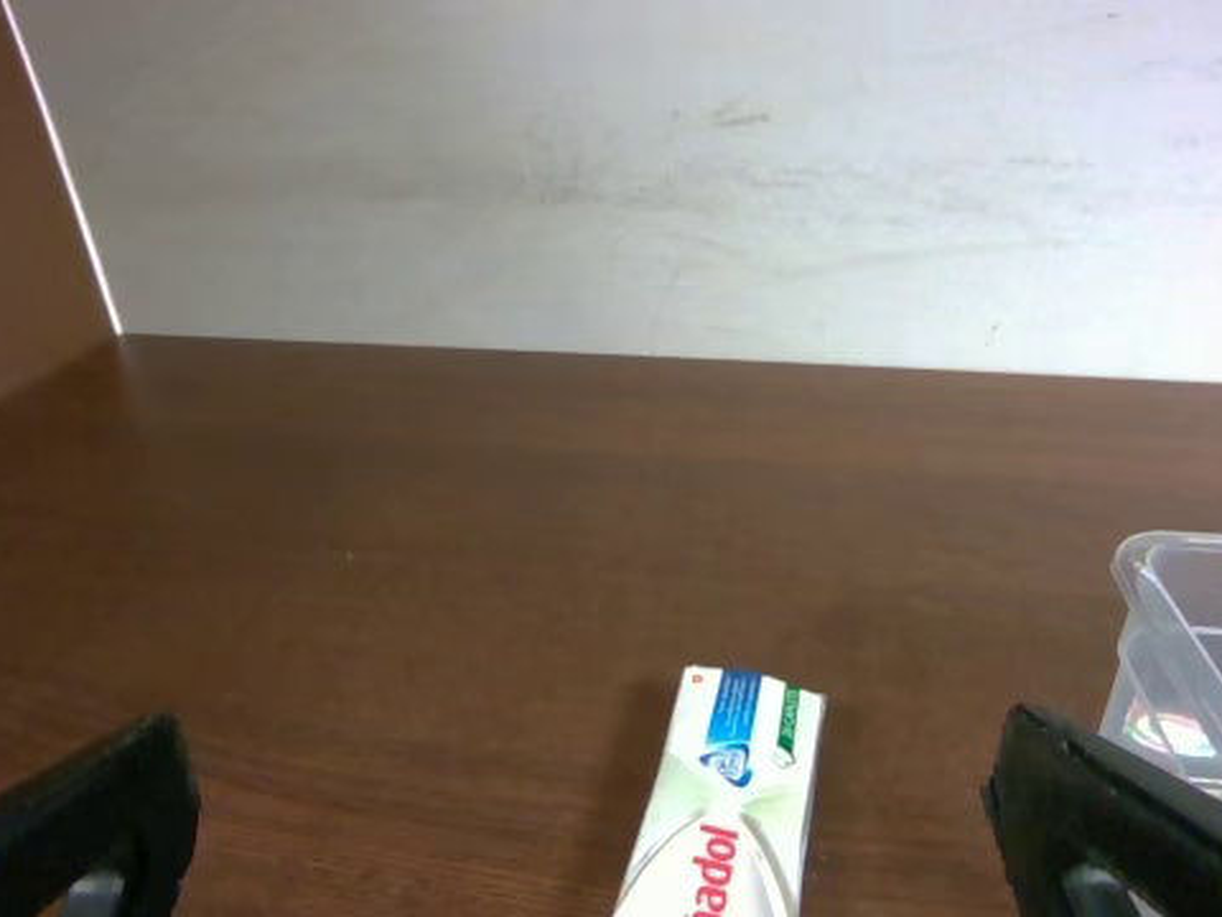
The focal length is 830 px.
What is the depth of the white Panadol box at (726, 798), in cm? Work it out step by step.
True size ≈ 4.8 cm
Opposite edges: (653, 789), (807, 810)
Apparent size = √((807 - 653)² + (810 - 789)²) = 155 px
Distance from the camera = focal length · true size / apparent size = 830 · 4.8 / 155 = 25.7 cm
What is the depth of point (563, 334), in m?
0.646
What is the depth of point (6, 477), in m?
0.504
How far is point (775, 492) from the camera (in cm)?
46.3
